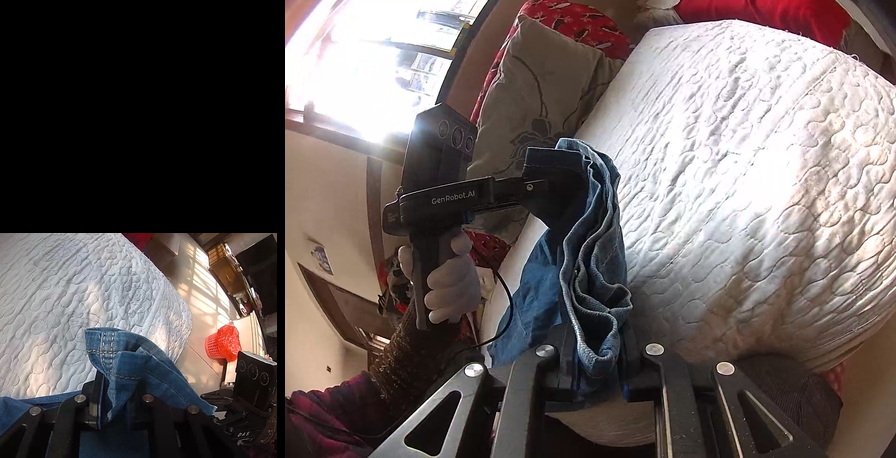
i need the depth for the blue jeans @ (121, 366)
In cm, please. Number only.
8.8
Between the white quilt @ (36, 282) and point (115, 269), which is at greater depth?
point (115, 269)
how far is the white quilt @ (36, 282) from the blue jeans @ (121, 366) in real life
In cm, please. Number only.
20.3
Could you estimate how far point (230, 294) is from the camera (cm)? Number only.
183.9
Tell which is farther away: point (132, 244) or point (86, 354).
point (132, 244)
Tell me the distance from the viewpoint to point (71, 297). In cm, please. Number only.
20.8
